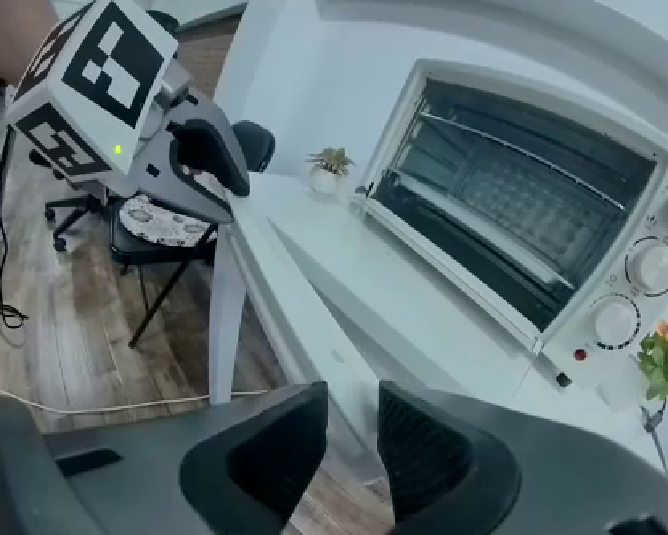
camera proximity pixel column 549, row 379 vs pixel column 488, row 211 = Pixel column 549, row 379
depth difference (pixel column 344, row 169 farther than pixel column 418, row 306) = 16.8 cm
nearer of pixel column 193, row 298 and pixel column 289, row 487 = Pixel column 289, row 487
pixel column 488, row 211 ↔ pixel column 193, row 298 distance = 118.1 cm
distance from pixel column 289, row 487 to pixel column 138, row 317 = 113.3 cm
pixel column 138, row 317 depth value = 86.9 cm
